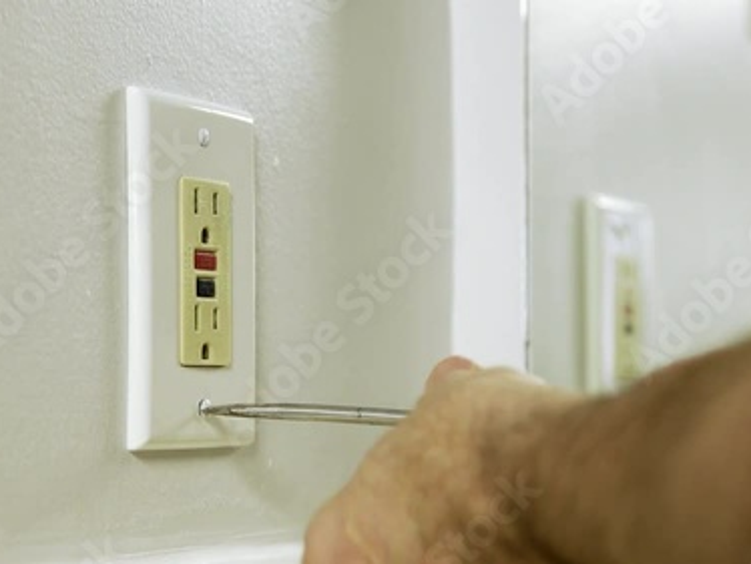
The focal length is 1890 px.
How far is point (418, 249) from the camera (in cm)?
78.3
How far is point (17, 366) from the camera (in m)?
0.62
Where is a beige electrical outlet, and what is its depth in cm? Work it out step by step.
Pixel: (205, 273)
Opposite edges: (203, 179), (207, 366)
Size in pixels = sqrt((207 - 203)^2 + (366 - 179)^2) = 187 px
Actual size ≈ 6.7 cm
Distance from the camera = focal length * actual size / size in pixels = 1890 * 6.7 / 187 = 67.7 cm
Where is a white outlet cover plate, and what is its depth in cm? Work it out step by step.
Pixel: (157, 269)
Opposite edges: (181, 97), (185, 446)
Size in pixels = sqrt((185 - 181)^2 + (446 - 97)^2) = 349 px
Actual size ≈ 12.3 cm
Distance from the camera = focal length * actual size / size in pixels = 1890 * 12.3 / 349 = 66.6 cm
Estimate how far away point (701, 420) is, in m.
0.48
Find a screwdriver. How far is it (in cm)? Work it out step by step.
Pixel: (306, 412)
Opposite edges: (197, 408), (406, 416)
Size in pixels = sqrt((406 - 197)^2 + (416 - 408)^2) = 209 px
Actual size ≈ 7.5 cm
Distance from the camera = focal length * actual size / size in pixels = 1890 * 7.5 / 209 = 67.8 cm
